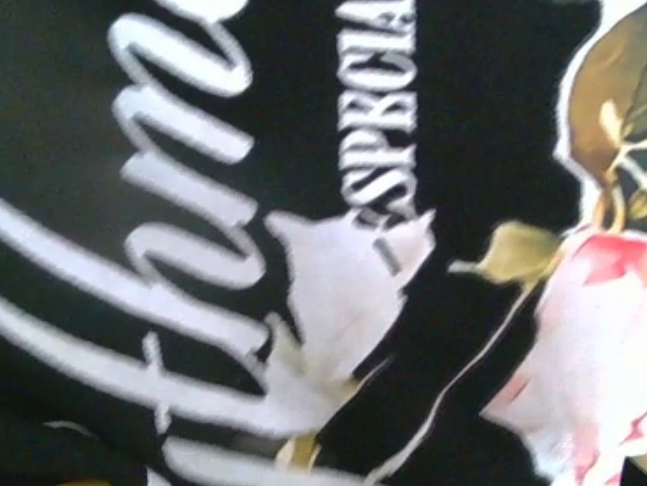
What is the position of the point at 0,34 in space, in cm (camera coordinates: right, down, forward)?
(-3.9, -2.5, 8.5)

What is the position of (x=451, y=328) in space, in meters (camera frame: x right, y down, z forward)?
(0.019, 0.013, 0.100)

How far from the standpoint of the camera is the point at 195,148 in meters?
0.092

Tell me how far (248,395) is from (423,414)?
0.026 m

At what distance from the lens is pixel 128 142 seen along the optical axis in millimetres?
90

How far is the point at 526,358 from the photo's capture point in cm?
10.3

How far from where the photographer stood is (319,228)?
9.6 cm

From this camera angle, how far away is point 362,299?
0.323 feet

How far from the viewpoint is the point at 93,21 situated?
0.086 metres

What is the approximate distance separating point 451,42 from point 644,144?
0.112 feet

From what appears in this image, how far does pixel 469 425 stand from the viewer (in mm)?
103

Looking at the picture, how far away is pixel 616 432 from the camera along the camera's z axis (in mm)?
106

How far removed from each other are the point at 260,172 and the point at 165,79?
17 millimetres

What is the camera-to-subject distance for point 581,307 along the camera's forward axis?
0.103 meters

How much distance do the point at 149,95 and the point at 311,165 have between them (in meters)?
0.023

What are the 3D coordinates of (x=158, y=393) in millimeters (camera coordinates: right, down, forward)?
(-23, 21, 97)

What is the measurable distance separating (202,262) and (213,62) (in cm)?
2.7
